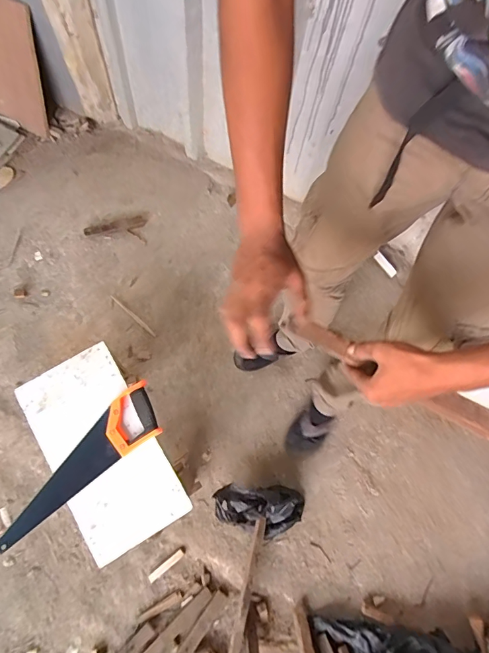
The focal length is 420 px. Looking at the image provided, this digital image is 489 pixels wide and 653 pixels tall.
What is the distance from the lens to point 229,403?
1210 mm

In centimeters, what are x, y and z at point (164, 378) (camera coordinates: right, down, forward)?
(-23.8, 15.6, 121.3)

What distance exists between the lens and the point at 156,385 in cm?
119.6

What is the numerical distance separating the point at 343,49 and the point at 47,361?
1069mm

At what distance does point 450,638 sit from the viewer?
1020 mm

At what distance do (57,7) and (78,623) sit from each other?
1571 mm

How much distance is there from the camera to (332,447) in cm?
118.1

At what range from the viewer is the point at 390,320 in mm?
715

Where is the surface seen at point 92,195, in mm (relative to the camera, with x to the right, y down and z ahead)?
(-504, -421, 1393)

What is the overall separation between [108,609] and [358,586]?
63.7 centimetres

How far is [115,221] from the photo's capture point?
134.7cm

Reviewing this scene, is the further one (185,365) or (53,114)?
(53,114)

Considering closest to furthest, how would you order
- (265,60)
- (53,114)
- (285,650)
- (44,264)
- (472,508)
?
1. (265,60)
2. (285,650)
3. (472,508)
4. (44,264)
5. (53,114)

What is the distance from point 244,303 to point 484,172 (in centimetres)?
29.8

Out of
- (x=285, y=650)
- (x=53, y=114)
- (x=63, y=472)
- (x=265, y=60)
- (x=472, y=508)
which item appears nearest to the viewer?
(x=265, y=60)

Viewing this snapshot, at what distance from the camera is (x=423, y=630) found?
1.017 m

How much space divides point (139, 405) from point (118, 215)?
0.726 metres

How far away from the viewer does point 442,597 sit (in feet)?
3.489

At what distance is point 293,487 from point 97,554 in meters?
0.532

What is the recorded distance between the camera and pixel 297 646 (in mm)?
1006

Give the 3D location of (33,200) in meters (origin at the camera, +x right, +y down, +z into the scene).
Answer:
(-0.690, -0.400, 1.369)

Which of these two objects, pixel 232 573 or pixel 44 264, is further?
pixel 44 264
